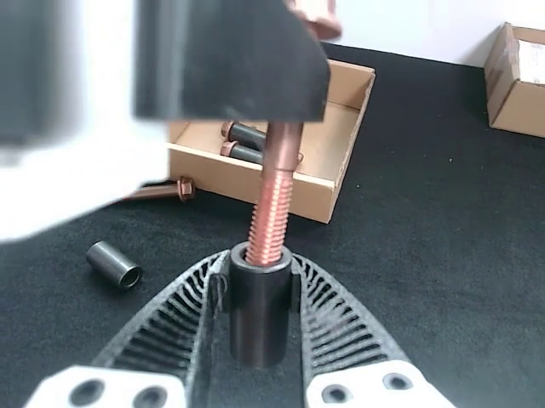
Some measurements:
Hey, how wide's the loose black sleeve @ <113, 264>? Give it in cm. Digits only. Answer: 1.8
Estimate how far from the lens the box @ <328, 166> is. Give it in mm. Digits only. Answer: 330
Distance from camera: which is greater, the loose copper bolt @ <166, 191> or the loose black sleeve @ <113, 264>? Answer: loose copper bolt
